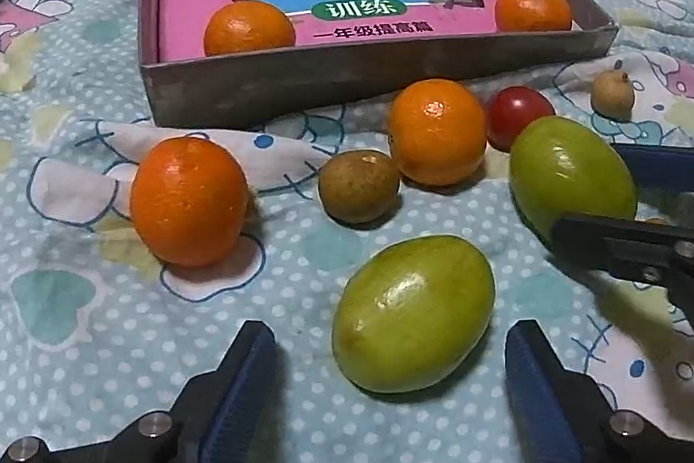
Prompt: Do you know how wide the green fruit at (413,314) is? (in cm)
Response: 5.1 cm

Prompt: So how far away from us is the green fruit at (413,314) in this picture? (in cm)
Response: 12.0 cm

